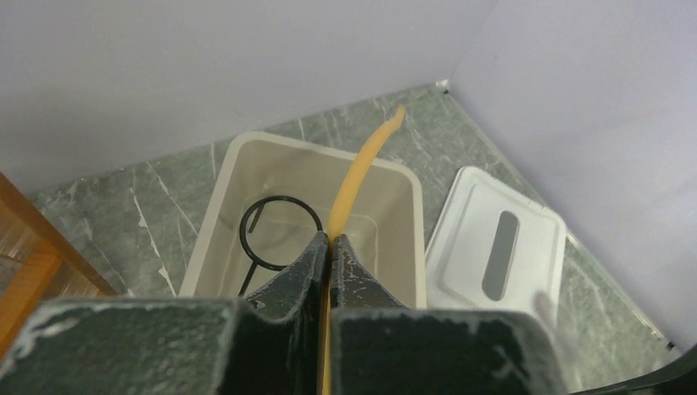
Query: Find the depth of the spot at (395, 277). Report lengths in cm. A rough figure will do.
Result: Somewhere near 39 centimetres.
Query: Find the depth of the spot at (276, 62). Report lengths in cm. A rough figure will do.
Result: Somewhere near 48 centimetres.
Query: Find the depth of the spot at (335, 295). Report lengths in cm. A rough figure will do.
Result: Somewhere near 9 centimetres.
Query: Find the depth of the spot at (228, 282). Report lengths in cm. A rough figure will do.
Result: Somewhere near 43 centimetres.
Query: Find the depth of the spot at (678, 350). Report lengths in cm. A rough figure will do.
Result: Somewhere near 56 centimetres.
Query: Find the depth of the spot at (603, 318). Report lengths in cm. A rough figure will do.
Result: Somewhere near 55 centimetres.
